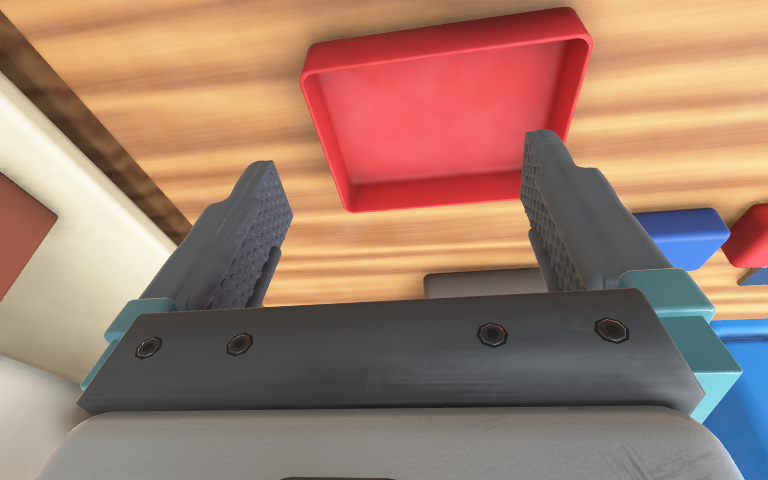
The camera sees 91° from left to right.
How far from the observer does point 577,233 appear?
9.1cm

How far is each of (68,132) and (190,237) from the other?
1.815ft

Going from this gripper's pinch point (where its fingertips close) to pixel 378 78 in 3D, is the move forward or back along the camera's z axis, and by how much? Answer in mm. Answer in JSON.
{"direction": "forward", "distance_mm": 130}

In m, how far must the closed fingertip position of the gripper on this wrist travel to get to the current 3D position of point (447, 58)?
0.160

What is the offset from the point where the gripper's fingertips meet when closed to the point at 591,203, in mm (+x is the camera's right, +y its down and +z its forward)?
(48, 15, -54)

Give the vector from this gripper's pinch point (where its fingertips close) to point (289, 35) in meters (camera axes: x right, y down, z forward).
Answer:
(-0.070, -0.116, 0.109)

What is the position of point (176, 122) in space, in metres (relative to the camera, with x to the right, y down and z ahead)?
(-0.175, -0.099, 0.321)

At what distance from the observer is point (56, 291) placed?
0.639m

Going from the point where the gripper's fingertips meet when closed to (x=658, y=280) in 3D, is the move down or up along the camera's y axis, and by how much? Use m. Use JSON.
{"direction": "down", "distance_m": 0.033}

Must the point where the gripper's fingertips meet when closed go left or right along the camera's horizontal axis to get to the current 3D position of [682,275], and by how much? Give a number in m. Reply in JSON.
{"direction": "right", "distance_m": 0.053}

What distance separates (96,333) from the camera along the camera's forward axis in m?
0.786

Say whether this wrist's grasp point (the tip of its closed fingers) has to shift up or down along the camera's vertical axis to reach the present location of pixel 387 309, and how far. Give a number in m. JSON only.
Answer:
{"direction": "down", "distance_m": 0.037}

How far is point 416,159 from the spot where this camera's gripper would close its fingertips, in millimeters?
199

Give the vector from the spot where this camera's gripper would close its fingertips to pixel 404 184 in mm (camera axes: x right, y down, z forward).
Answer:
(14, -28, 207)

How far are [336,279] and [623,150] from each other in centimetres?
36.2

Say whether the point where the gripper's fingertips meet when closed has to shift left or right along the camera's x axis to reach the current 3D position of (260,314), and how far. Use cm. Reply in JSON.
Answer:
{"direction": "left", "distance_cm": 2.9}

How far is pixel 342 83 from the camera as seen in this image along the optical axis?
0.285 meters

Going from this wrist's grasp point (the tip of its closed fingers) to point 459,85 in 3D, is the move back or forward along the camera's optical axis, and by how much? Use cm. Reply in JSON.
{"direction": "forward", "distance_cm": 13.3}

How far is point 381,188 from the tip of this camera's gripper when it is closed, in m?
0.210
